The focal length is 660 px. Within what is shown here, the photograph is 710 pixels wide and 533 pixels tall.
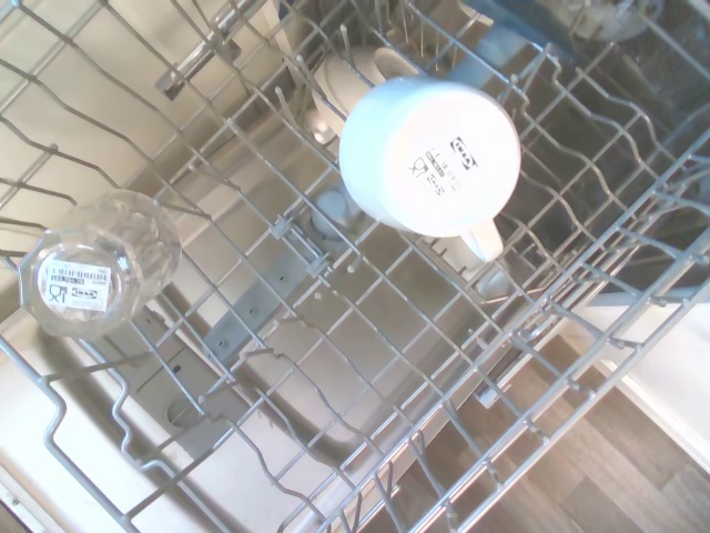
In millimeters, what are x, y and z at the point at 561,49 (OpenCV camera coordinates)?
(139, -156, 472)

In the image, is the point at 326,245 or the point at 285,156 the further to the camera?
the point at 285,156

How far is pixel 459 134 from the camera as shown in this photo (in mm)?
370

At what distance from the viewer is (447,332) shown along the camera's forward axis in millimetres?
811

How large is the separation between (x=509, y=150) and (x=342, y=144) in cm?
10.9

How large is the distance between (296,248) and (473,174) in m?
0.17

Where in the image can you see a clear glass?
[99,264]

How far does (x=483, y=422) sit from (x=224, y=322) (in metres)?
0.65

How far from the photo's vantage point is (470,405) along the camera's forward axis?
107.3cm

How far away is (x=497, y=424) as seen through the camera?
3.514 ft

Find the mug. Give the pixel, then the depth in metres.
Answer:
(430,154), 0.370 metres

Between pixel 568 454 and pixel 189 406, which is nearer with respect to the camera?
pixel 189 406

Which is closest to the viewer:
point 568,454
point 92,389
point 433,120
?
point 433,120

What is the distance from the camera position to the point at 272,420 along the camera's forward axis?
741 mm

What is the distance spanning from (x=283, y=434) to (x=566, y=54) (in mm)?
488

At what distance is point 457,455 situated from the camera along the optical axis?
1.10 meters

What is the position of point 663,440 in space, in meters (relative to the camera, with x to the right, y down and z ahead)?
(0.485, 0.274, 1.086)

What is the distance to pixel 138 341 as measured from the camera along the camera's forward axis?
751 millimetres

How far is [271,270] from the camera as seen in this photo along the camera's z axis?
52.7cm
